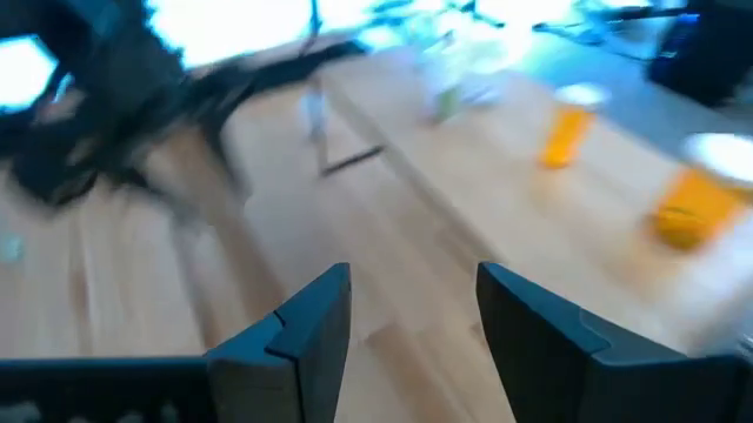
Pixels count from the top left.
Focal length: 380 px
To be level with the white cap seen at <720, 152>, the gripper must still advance 0.121m.
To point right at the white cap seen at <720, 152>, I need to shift 0.184m right and 0.012m up.
